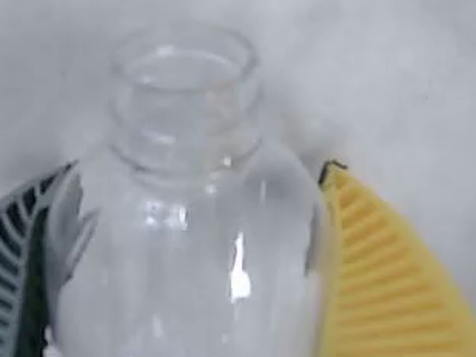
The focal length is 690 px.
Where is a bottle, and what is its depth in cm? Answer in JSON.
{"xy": [182, 254], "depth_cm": 10.3}
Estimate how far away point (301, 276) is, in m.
0.10
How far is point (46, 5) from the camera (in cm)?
12.0
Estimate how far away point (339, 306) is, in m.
0.10
